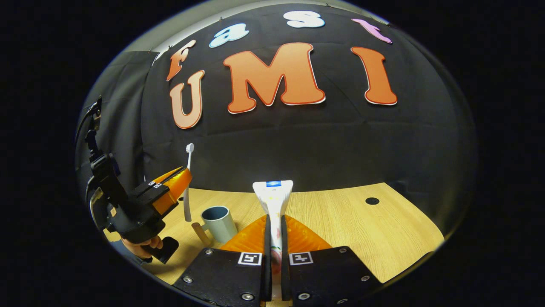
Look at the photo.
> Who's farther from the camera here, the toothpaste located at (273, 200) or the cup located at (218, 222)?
The cup
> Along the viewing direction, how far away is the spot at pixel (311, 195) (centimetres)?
About 47.1 cm
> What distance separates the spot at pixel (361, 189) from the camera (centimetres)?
About 42.7 cm
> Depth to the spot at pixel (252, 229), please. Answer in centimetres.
About 10.4 cm
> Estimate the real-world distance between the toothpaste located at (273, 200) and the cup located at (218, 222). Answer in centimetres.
About 17.8 cm
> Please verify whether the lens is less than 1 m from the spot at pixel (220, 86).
Yes
